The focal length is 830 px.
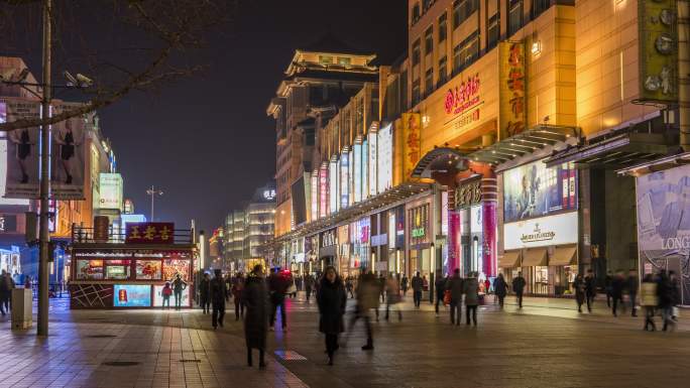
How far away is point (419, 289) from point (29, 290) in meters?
19.5

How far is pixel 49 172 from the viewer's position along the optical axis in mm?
20766

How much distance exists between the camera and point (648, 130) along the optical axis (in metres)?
35.8

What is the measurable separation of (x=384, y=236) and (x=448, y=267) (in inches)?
797

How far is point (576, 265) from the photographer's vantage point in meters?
41.8

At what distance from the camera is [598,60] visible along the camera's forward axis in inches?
1572

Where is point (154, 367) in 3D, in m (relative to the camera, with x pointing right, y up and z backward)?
(-3.11, -2.84, -13.60)

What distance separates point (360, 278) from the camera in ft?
59.3

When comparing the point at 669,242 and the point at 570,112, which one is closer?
the point at 669,242

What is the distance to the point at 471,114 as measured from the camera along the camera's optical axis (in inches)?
2115

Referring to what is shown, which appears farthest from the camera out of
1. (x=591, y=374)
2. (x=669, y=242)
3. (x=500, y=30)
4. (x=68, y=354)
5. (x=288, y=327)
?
(x=500, y=30)

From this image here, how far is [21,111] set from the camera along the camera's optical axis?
19.3 metres

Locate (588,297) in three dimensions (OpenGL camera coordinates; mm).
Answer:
(9319, -3975, -31828)

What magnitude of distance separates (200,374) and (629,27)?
1190 inches

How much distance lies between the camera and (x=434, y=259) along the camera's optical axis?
6172cm

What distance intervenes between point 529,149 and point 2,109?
130 feet

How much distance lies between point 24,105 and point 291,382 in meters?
11.3

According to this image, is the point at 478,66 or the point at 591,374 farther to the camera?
the point at 478,66

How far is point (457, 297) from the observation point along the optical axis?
24.7 m

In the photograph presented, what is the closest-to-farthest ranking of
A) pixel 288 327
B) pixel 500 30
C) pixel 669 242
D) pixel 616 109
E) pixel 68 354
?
pixel 68 354
pixel 288 327
pixel 669 242
pixel 616 109
pixel 500 30

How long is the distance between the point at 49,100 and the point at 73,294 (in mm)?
18736

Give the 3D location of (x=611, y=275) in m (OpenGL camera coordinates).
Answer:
(11.20, -3.43, -34.94)

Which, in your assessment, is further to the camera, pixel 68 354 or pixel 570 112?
pixel 570 112
